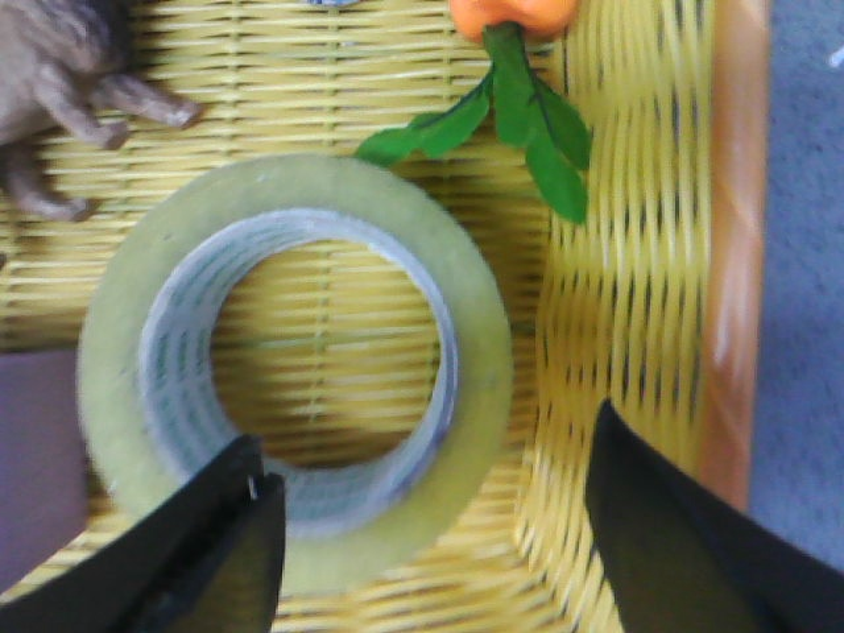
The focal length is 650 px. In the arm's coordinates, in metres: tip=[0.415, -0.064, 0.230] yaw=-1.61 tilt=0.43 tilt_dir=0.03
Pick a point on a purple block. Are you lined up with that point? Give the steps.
Purple block: at (42, 449)
Going straight down, the gripper lands at: (440, 437)
Offset right in the picture ≈ -0.120 m
Offset up in the picture ≈ -0.004 m
Picture right, in the arm's axes = (cos(yaw), sin(yaw)) = (cos(-1.61), sin(-1.61)) = (-0.039, -0.999)
Picture up, in the arm's axes = (-sin(yaw), cos(yaw)) = (0.999, -0.039)
Move = offset right × picture right + offset up × picture up = -0.120 × (-0.039, -0.999) + (-0.004) × (0.999, -0.039) = (0.001, 0.120) m
New position = tip + move = (0.415, -0.064) + (0.001, 0.120) = (0.416, 0.056) m
Distance to move = √(0.001² + 0.120²) = 0.120 m
Lined up (within 0.02 m)? 0.120 ≥ 0.02, so no
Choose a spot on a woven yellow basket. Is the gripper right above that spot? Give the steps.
Woven yellow basket: at (634, 309)
Going straight down, the gripper lands at: (440, 437)
Offset right in the picture ≈ 0.053 m
Offset up in the picture ≈ 0.032 m
Picture right, in the arm's axes = (cos(yaw), sin(yaw)) = (cos(-1.61), sin(-1.61)) = (-0.039, -0.999)
Picture up, in the arm's axes = (-sin(yaw), cos(yaw)) = (0.999, -0.039)
Move = offset right × picture right + offset up × picture up = 0.053 × (-0.039, -0.999) + 0.032 × (0.999, -0.039) = (0.030, -0.054) m
New position = tip + move = (0.415, -0.064) + (0.030, -0.054) = (0.445, -0.118) m
Distance to move = √(0.030² + (-0.054)²) = 0.062 m
Lined up (within 0.02 m)? 0.062 ≥ 0.02, so no
